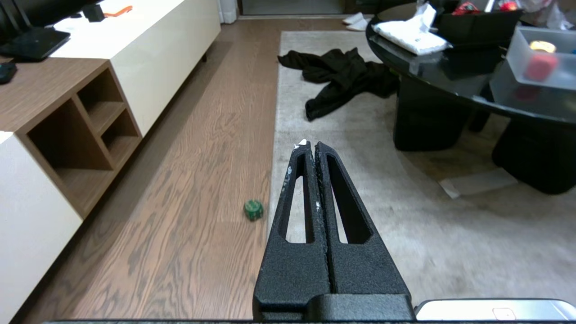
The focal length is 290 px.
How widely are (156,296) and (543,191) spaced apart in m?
1.22

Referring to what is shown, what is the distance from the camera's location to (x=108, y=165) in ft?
2.91

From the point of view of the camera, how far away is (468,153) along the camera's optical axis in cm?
110.2

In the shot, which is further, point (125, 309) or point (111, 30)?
point (111, 30)

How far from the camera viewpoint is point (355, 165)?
1.07 meters

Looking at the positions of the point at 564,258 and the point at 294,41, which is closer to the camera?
the point at 564,258

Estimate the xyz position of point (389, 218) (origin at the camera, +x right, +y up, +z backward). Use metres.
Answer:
(0.331, -0.156, -0.898)

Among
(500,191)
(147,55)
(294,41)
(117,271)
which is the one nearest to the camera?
(117,271)

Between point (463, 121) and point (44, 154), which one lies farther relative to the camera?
point (463, 121)

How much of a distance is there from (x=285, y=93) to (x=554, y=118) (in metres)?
1.08

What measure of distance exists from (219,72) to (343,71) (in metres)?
0.70

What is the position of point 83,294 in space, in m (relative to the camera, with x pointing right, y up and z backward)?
(-0.505, -0.325, -0.753)

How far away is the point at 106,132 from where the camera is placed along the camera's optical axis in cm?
101.2

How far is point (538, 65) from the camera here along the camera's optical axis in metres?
0.62

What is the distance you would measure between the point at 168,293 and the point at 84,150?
0.47 meters

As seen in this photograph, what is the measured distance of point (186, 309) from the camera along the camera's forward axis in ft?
2.37

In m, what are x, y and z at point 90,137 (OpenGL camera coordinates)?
(-0.530, 0.083, -0.815)

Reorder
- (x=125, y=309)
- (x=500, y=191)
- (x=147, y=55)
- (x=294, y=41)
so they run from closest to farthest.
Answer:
1. (x=125, y=309)
2. (x=500, y=191)
3. (x=147, y=55)
4. (x=294, y=41)

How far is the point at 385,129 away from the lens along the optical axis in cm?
123.0

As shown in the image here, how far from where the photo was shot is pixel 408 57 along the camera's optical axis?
77.4cm

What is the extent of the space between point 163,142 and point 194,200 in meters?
0.37

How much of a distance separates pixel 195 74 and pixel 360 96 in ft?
3.01

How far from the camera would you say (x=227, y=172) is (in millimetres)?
1072
